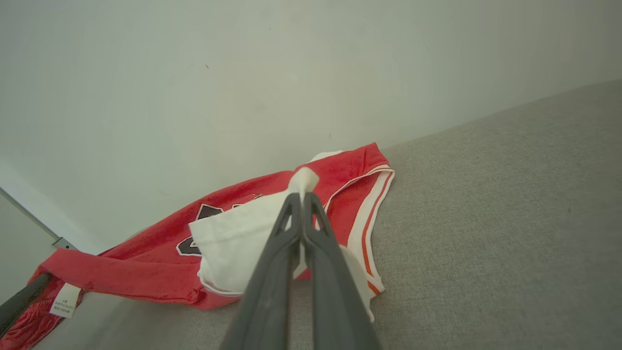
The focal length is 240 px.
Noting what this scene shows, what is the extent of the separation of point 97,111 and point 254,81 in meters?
0.482

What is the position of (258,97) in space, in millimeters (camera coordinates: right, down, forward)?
(-112, -162, 512)

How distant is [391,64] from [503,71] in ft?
0.611

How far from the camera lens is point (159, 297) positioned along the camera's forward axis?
0.244 metres

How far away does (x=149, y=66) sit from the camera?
1.694 feet

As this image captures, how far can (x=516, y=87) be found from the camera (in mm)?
402

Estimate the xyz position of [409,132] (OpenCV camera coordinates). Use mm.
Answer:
(205, -85, 495)

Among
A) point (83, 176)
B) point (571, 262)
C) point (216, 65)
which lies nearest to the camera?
point (571, 262)

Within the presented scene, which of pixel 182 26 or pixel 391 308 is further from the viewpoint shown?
pixel 182 26

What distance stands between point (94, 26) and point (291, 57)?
44.9cm

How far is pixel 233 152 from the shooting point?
61.6 cm

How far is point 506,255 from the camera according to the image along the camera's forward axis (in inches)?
6.56

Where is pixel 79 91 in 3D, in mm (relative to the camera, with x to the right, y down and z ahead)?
(-605, -216, 599)

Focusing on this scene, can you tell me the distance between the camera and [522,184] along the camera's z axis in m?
0.207

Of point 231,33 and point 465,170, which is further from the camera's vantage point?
point 231,33

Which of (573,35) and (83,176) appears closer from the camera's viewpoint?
(573,35)

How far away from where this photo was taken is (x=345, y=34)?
1.350ft

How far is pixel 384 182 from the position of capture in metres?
0.290

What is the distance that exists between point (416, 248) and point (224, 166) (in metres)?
0.559

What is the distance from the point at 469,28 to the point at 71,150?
1.098 meters

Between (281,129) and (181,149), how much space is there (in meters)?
0.300

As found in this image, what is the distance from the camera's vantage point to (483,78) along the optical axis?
0.406 metres

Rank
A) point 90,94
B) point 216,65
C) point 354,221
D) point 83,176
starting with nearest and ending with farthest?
point 354,221, point 216,65, point 90,94, point 83,176
